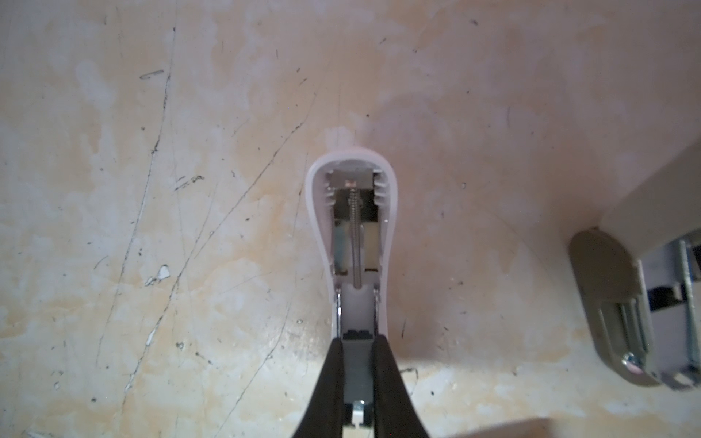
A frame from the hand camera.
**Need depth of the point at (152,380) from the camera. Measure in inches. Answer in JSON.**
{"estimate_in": 5.0}

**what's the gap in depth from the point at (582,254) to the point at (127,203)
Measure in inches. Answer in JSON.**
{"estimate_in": 0.9}

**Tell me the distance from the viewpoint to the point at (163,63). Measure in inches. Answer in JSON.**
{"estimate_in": 4.6}

